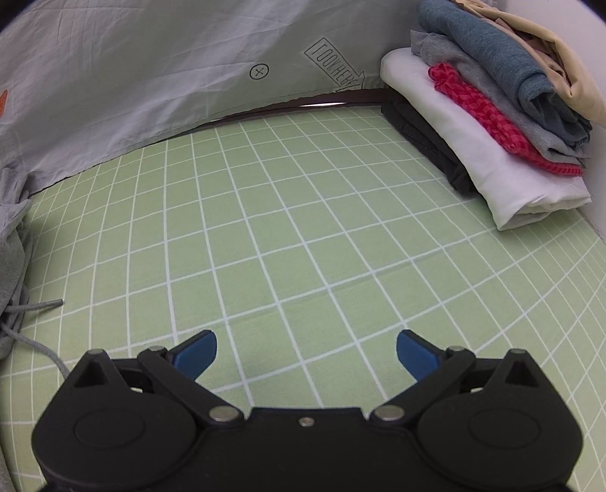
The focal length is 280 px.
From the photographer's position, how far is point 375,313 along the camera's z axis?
0.196 metres

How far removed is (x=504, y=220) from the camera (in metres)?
0.231

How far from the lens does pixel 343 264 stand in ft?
0.731

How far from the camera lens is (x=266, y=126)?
1.240 ft

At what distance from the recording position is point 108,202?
0.880 ft

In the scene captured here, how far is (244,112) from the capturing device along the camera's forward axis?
1.328 feet

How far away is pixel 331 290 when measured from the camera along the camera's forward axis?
0.207 m

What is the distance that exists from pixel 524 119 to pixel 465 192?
0.383 feet

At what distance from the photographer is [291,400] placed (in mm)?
156

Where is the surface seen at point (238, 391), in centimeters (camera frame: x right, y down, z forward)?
(-4.4, 7.7, 15.7)

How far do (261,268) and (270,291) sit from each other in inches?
0.89

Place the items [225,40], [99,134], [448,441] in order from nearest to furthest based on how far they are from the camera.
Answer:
[448,441] < [225,40] < [99,134]

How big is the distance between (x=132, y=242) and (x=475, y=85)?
1.356ft

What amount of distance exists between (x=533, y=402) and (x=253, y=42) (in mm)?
431

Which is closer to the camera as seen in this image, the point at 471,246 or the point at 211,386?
the point at 211,386

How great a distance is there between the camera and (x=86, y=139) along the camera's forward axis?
306 millimetres

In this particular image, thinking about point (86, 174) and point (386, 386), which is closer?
point (386, 386)

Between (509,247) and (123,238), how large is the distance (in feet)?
1.293

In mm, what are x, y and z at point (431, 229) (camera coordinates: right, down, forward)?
(117, -33, 253)

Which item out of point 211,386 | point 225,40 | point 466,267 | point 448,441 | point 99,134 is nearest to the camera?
point 448,441

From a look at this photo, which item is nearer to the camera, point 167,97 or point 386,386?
point 386,386

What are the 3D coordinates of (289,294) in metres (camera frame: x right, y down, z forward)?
(-0.014, 0.022, 0.203)

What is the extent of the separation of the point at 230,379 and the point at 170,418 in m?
0.119
